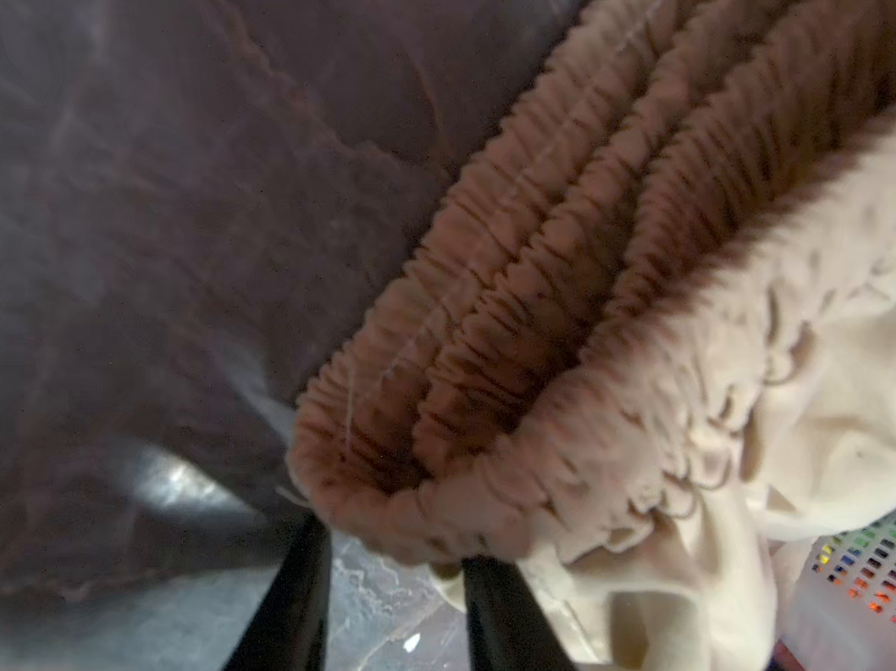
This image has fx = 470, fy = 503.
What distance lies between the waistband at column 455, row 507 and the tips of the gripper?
The waistband at column 455, row 507 lies roughly 2.9 cm from the fingertips.
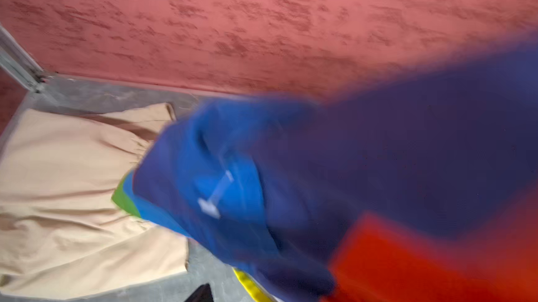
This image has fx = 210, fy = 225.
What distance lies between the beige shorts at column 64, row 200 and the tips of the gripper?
The beige shorts at column 64, row 200 lies roughly 43.2 cm from the fingertips.
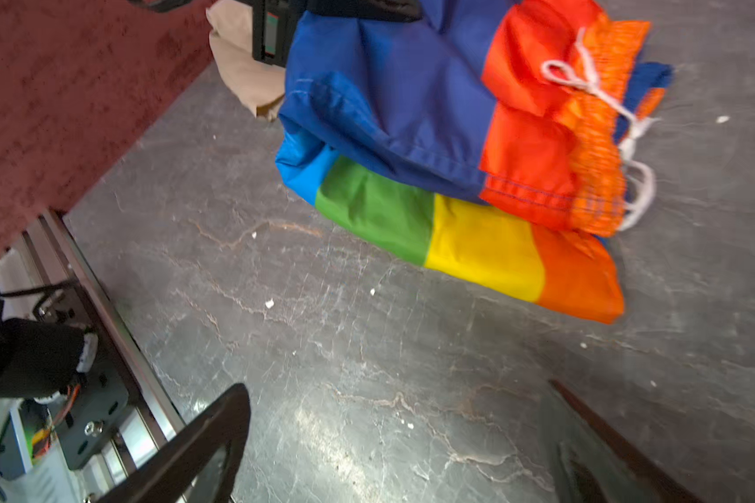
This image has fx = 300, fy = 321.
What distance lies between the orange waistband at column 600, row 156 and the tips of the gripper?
The orange waistband at column 600, row 156 lies roughly 19.6 cm from the fingertips.
